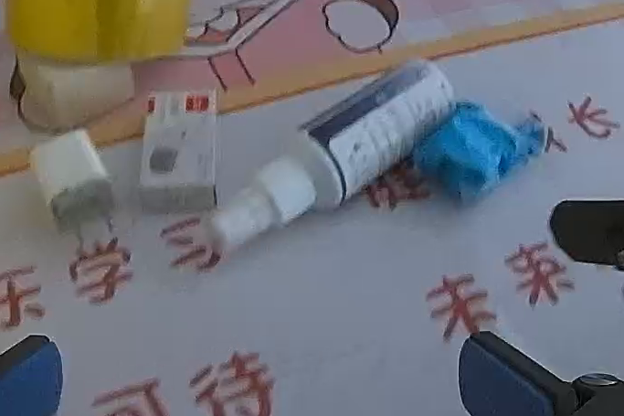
- Assuming grippers parked at each side edge of the image and the closer one picks things up, will the left gripper pick up the yellow tape roll?
- yes
- Which way could the yellow tape roll slide in the image and risk hitting the white spray bottle at pixel <343, 145>, left or right?
- right
- Cropping steadily from the left border, which object starts losing pixels first: the white spray bottle at pixel <343, 145> or the pale block at pixel <78, 94>?
- the pale block
- Taking max over x of the image's centre point and the pale block at pixel <78, 94>, which would be picked, the centre or the object?
- the centre
